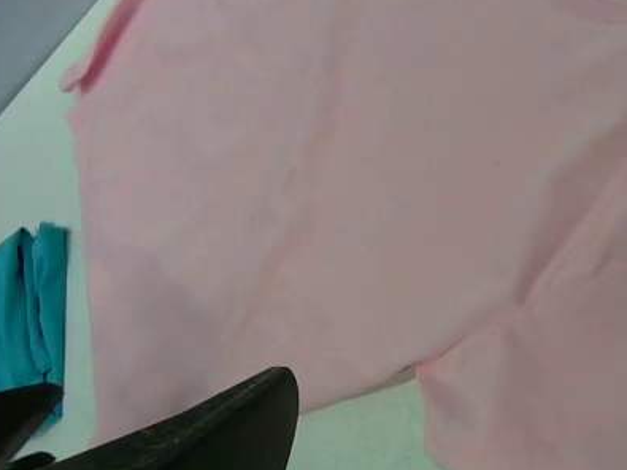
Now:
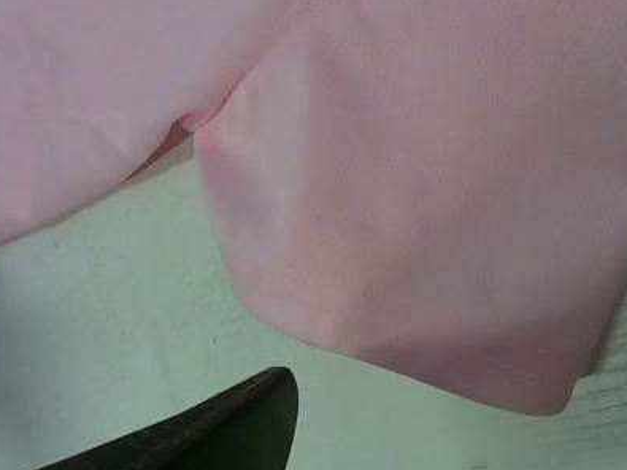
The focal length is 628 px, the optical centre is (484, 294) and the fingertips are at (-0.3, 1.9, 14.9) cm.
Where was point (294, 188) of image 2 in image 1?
[484, 404]
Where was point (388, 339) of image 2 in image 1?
out of view
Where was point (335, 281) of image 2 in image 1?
[512, 453]
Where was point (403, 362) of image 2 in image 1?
out of view
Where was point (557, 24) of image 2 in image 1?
out of view
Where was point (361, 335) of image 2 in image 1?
out of view
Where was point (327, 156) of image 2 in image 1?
[508, 388]
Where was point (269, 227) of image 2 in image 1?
[471, 423]
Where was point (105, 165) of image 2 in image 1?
[349, 384]
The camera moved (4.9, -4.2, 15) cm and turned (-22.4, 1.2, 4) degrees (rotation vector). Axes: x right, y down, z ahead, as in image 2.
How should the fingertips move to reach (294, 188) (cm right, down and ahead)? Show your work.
Same point in image 1: (484, 404)
Lens distortion: small
Without the rotation = (484, 404) rotated by (22.4, -1.2, -4) degrees = (470, 156)
Disparity in x = 470 − 294 = 176 px
Pixels from centre = 470 − 484 = -14 px
Depth = (focal length × move right − pixels from centre × move ahead) / disparity = (628 × 4.9 − (-14) × 15) / 176 = (3077.2 − (-210)) / 176 = 3287.2 / 176 = 18.7 cm
Right of the camera = (x − centre x) × depth / focal length = (294 − 484) × 18.7 / 628 = -5.7 cm
Down from the camera = (y − centre y) × depth / focal length = (188 − 294) × 18.7 / 628 = -3.2 cm
Offset = (right, down, depth) − fingertips = (-5.7, -3.2, 18.7) − (-0.3, 1.9, 14.9) = (-5.4, -5.1, 3.8) cm
Between the fingers? no
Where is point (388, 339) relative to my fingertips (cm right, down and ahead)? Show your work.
Same point in image 1: out of view, so can't triangulate
Depth ≈ 18.1 cm
Right of the camera = (x − centre x) × depth / focal length = (388 − 484) × 18.1 / 628 = -2.8 cm
Down from the camera = (y − centre y) × depth / focal length = (339 − 294) × 18.1 / 628 = 1.3 cm
Offset = (right, down, depth) − fingertips = (-2.8, 1.3, 18.1) − (-0.3, 1.9, 14.9) = (-2.5, -0.6, 3.2) cm
Between the fingers? no
